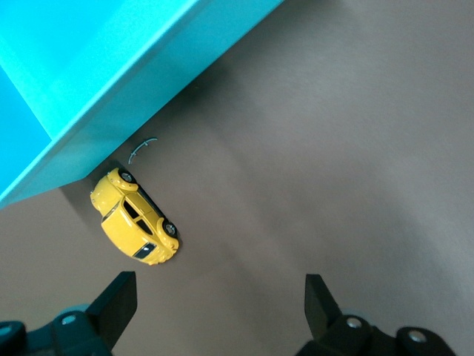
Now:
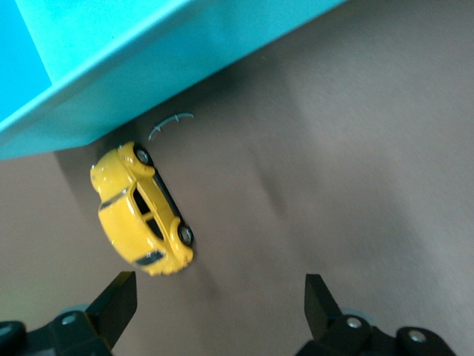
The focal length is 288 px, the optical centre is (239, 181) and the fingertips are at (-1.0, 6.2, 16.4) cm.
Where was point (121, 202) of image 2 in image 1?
[115, 212]
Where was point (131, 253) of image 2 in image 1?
[131, 249]
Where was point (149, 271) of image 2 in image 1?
[148, 261]
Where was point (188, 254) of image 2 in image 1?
[174, 243]
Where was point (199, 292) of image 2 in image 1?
[190, 272]
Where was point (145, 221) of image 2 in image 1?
[136, 222]
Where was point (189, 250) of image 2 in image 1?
[175, 240]
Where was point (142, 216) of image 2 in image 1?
[133, 220]
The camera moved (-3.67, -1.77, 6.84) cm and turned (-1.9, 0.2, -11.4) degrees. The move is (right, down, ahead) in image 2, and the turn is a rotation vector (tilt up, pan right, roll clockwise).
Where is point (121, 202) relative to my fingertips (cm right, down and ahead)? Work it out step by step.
In image 1: (115, 212)
Lens distortion: small
Corrected for the turn = (115, 212) rotated by (1.9, -0.2, 11.4) degrees = (111, 177)
Shift in y = 177 − 202 = -25 px
Pixels from centre = 177 − 181 = -4 px
Depth = (focal length × move down − pixels from centre × move ahead) / shift = (288 × (-1.77) − (-4) × 6.84) / (-25) = (-509.76 − (-27.36)) / (-25) = -482.4 / (-25) = 19.3 cm
Right of the camera = (x − centre x) × depth / focal length = (121 − 239) × 19.3 / 288 = -7.9 cm
Down from the camera = (y − centre y) × depth / focal length = (202 − 181) × 19.3 / 288 = 1.4 cm
From the fingertips = (right, down, depth) − fingertips = (-7.9, 1.4, 19.3) − (-1.0, 6.2, 16.4) = (-6.9, -4.8, 2.9) cm
Between the fingers? no
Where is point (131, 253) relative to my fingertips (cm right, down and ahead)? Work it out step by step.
In image 1: (131, 249)
Lens distortion: small
Corrected for the turn = (131, 249) rotated by (1.9, -0.2, 11.4) degrees = (120, 217)
Shift in y = 217 − 253 = -36 px
Pixels from centre = 217 − 181 = 36 px
Depth = (focal length × move down − pixels from centre × move ahead) / shift = (288 × (-1.77) − 36 × 6.84) / (-36) = (-509.76 − 246.24) / (-36) = -756 / (-36) = 21.0 cm
Right of the camera = (x − centre x) × depth / focal length = (131 − 239) × 21.0 / 288 = -7.9 cm
Down from the camera = (y − centre y) × depth / focal length = (253 − 181) × 21.0 / 288 = 5.2 cm
From the fingertips = (right, down, depth) − fingertips = (-7.9, 5.2, 21.0) − (-1.0, 6.2, 16.4) = (-6.9, -1.0, 4.6) cm
Between the fingers? no
